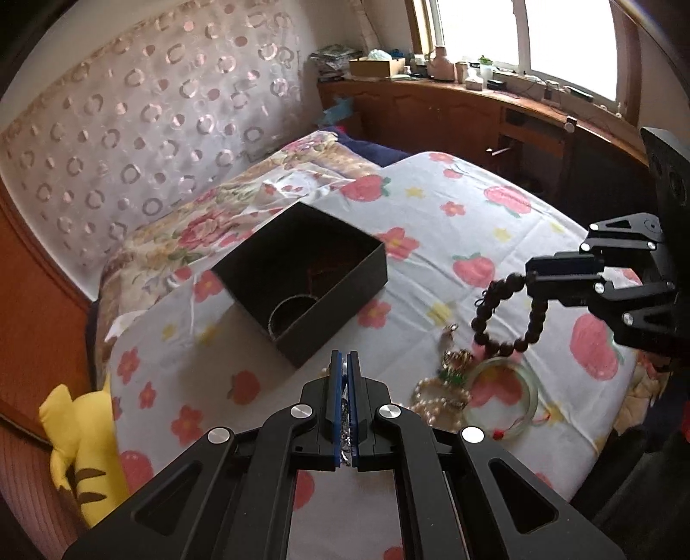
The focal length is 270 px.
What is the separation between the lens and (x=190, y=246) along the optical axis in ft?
2.848

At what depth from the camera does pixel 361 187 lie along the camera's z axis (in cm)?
39.2

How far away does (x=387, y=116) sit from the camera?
1.453 m

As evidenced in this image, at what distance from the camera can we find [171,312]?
30.6 centimetres

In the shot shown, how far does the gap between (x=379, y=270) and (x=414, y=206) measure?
6.03 inches

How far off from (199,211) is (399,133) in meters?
1.299

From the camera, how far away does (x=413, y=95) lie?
3.914ft

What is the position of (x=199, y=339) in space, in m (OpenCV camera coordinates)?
(-0.167, 0.054, 0.271)

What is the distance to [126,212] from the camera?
1361 mm

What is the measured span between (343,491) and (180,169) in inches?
81.03

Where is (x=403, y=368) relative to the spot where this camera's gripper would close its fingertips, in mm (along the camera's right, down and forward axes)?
(50, 29, 85)

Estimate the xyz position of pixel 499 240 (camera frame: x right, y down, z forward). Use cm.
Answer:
(19.0, -6.5, 28.2)

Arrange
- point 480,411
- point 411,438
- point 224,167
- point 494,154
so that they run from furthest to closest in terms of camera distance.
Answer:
point 224,167
point 494,154
point 480,411
point 411,438

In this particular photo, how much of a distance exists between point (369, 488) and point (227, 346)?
19.7cm

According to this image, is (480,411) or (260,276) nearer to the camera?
(480,411)

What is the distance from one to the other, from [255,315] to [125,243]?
1214 millimetres

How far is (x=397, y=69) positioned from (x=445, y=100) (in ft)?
1.594

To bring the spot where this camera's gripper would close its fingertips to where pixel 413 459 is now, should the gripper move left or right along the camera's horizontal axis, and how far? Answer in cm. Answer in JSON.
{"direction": "right", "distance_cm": 1.8}

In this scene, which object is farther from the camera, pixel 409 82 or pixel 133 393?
pixel 409 82

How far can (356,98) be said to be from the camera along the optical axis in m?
1.522

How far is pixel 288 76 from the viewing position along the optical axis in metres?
1.491

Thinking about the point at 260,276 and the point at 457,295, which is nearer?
the point at 457,295

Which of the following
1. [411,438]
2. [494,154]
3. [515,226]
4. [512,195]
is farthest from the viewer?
[494,154]

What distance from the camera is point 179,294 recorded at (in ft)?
1.064

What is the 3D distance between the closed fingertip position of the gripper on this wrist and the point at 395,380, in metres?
0.099

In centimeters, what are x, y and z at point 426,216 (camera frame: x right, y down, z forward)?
(10.8, -10.2, 32.8)

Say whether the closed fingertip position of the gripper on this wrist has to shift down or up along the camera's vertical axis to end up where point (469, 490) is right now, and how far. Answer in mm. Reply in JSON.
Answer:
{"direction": "down", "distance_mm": 17}
